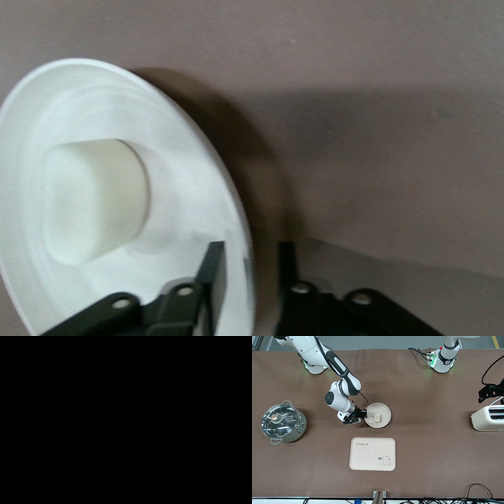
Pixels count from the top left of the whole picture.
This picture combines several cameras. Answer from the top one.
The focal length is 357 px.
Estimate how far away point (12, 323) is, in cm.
28.6
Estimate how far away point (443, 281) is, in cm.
13.8
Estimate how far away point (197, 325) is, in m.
0.101
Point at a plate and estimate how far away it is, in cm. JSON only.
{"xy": [115, 94], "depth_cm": 17.7}
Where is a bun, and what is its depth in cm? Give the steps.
Position in the image: (92, 200)
Edges: (96, 141), (96, 258)
Span in pixels = 258 - 141 = 117 px
Actual span ~ 5.4 cm
Distance = focal length * actual span / span in pixels = 357 * 5.4 / 117 = 16.5 cm
